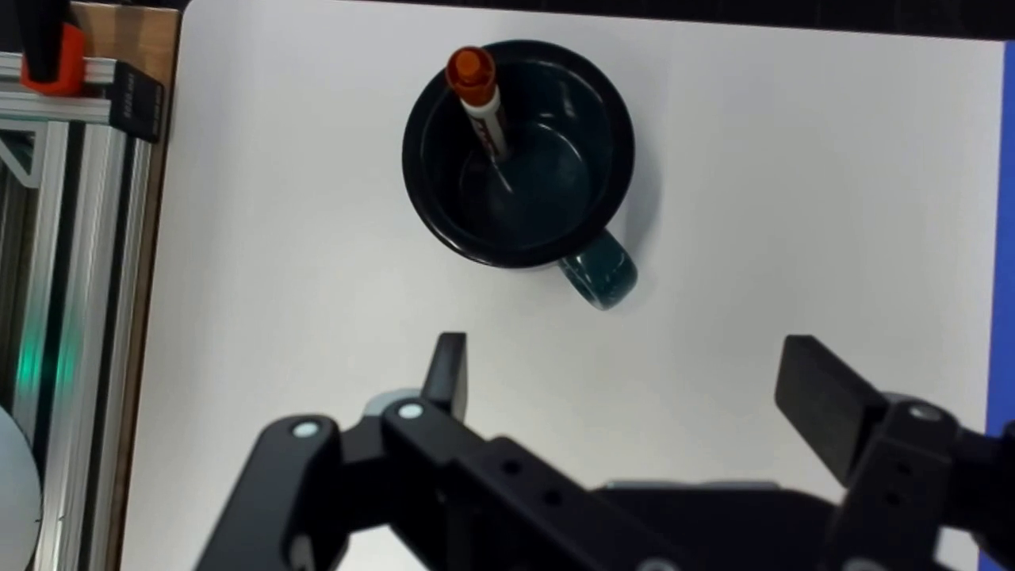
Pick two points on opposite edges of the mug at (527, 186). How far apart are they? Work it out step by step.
Real size ≈ 10.2 cm
Opposite edges: (497, 266), (577, 55)
Size in pixels = sqrt((577 - 497)^2 + (266 - 55)^2) = 226 px
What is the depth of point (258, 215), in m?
0.359
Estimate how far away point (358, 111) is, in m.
0.359
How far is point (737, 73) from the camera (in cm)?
35.1
